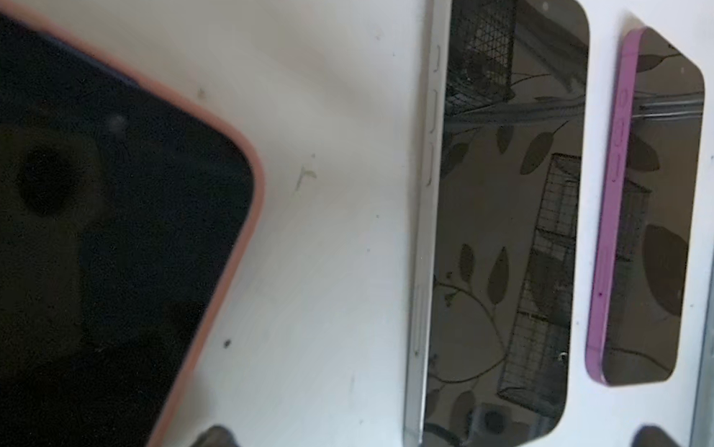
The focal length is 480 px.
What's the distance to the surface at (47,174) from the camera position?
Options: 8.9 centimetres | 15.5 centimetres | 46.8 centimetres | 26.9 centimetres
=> 8.9 centimetres
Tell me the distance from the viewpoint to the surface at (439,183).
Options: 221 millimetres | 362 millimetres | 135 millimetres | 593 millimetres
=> 135 millimetres
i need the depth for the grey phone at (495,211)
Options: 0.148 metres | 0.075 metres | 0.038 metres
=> 0.148 metres
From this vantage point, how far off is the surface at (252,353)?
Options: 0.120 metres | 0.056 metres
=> 0.120 metres
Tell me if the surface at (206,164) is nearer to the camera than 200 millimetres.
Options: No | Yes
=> Yes
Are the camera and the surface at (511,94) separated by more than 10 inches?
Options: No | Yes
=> No
